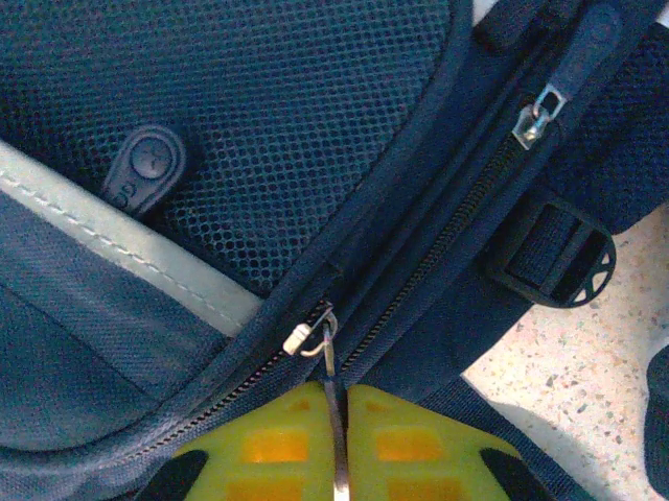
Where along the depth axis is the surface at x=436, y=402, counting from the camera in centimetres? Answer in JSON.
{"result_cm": 17.0}
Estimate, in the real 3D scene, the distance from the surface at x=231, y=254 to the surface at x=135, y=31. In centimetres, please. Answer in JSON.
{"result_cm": 5.7}
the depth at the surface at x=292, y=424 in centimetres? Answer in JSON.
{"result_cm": 7.2}
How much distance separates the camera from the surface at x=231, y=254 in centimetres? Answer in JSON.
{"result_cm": 9.3}
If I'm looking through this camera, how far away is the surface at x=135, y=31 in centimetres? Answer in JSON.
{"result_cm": 9.5}
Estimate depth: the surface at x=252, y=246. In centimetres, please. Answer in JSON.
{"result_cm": 9.3}
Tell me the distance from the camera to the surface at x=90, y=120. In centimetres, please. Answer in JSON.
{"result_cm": 9.5}
